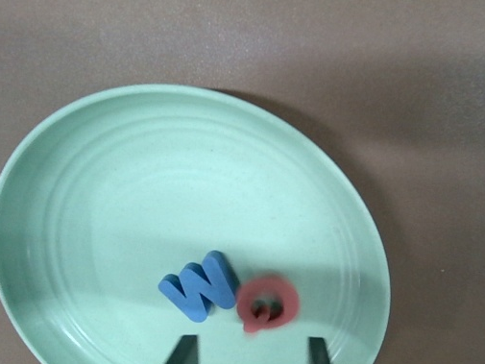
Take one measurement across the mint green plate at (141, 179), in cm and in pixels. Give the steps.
True size ≈ 19.2 cm
Edge pixels: (3, 172), (379, 347)
Size in the image = √((379 − 3)² + (347 − 172)²) = 415 px
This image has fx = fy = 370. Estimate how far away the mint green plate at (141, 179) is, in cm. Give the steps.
Depth = focal length × true size / size in the image = 370 × 19.2 / 415 = 17.1 cm
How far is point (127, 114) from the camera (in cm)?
16.3
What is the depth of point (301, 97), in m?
0.166
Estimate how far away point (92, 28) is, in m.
0.165
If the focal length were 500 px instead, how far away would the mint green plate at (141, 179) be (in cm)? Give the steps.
Depth = focal length × true size / size in the image = 500 × 19.2 / 415 = 23.1 cm
